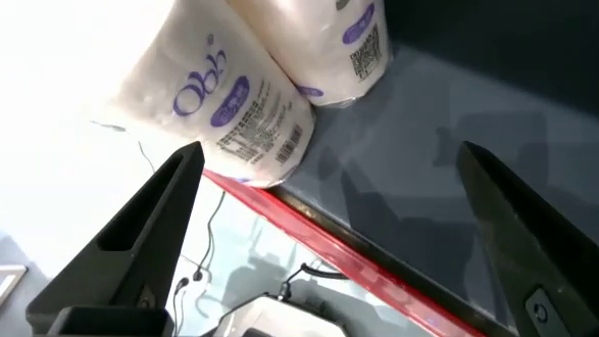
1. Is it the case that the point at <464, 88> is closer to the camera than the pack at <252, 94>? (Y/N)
N
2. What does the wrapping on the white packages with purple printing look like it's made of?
It looks like thin, shiny plastic.
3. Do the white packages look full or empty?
They look full, with their sides bulging out.
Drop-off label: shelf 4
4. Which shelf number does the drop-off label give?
The label gives shelf 4.
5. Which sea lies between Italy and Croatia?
The Adriatic Sea.
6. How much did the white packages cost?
Can't tell from the photo.
